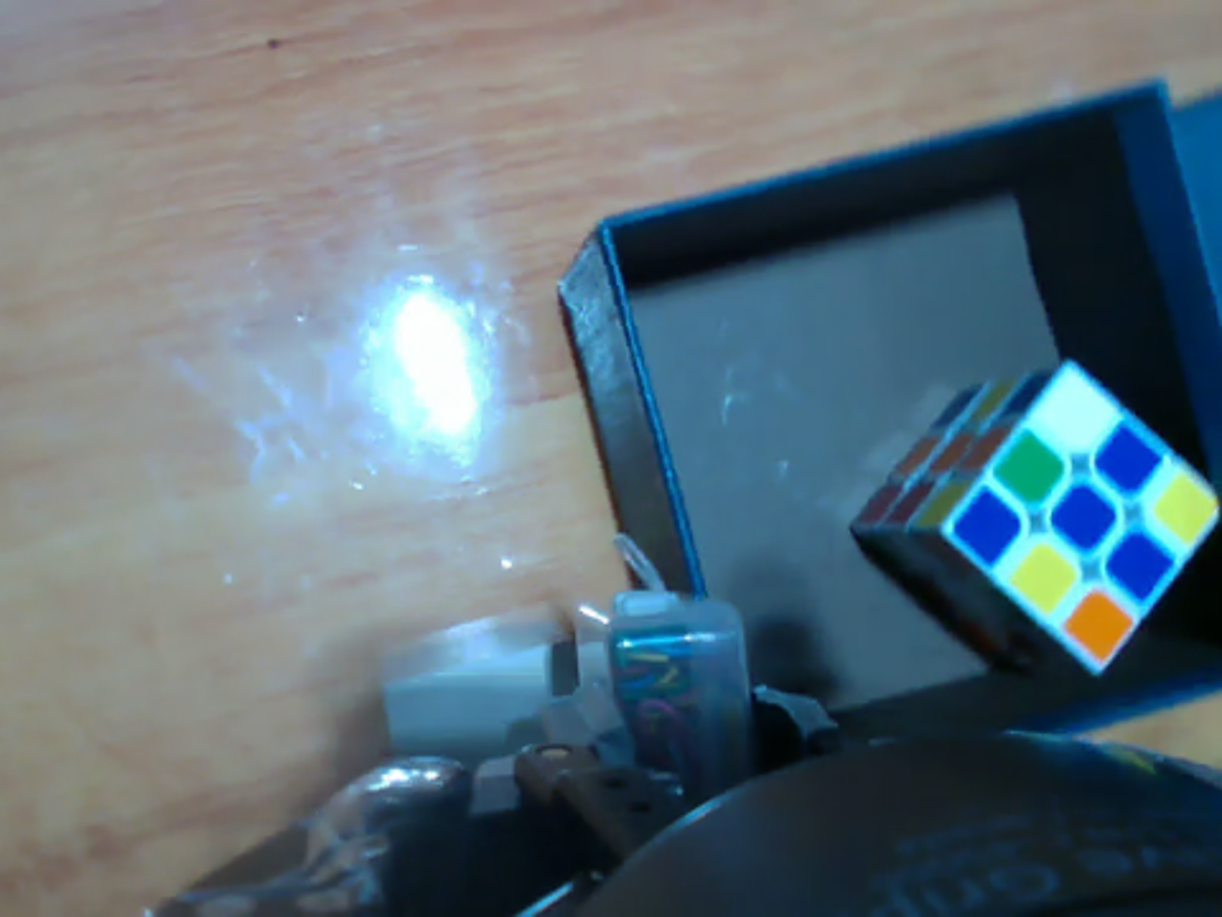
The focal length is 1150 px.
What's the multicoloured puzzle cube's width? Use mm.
approx. 74 millimetres
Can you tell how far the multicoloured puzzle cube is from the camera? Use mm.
approx. 290 millimetres
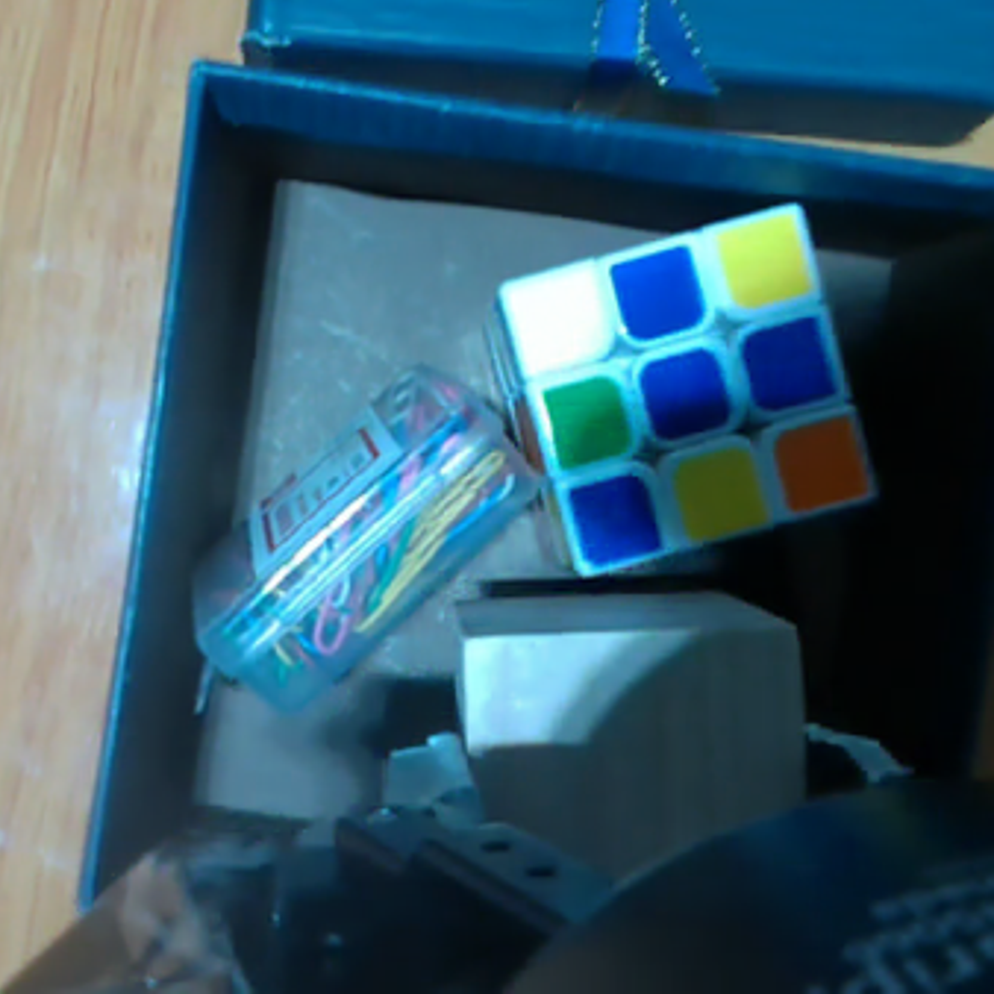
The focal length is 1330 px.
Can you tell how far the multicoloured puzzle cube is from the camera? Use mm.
approx. 237 millimetres
